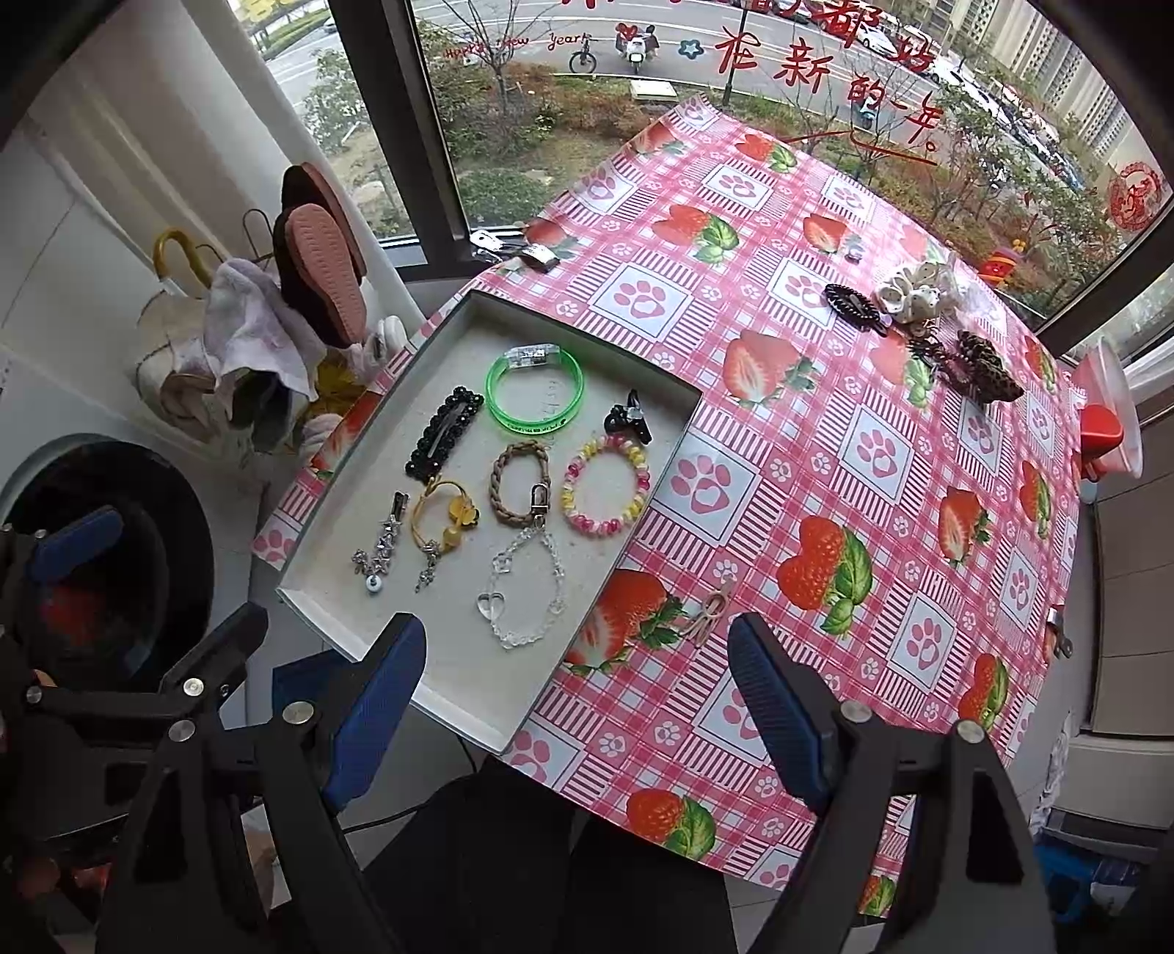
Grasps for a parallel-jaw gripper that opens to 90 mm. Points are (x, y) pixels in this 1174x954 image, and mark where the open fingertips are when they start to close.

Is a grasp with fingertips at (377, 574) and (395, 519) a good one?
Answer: No

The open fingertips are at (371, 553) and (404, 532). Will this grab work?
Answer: No

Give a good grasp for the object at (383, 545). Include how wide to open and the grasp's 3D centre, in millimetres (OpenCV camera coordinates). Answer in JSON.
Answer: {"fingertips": [[368, 534], [408, 550]], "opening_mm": 37, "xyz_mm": [-144, 32, 325]}

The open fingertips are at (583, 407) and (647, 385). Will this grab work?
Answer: No

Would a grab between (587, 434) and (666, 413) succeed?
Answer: Yes

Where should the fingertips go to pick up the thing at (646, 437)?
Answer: [[598, 428], [653, 415]]

